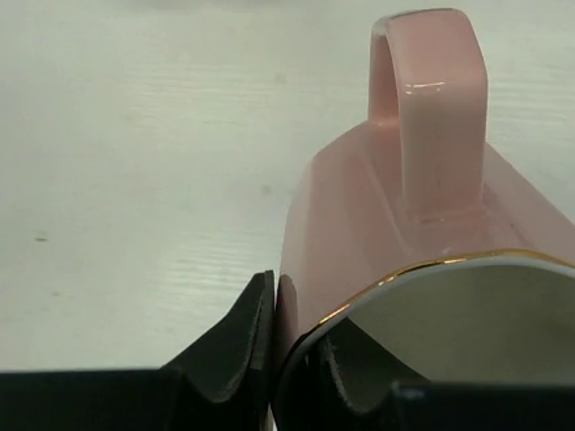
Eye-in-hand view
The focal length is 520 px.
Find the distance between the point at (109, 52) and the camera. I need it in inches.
about 12.6 inches

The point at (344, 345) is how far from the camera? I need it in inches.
about 3.5 inches

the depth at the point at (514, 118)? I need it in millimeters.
about 261 millimeters

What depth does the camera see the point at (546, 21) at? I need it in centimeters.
about 25.1 centimeters

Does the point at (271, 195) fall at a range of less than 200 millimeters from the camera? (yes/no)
no

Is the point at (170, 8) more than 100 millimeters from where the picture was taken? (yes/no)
yes

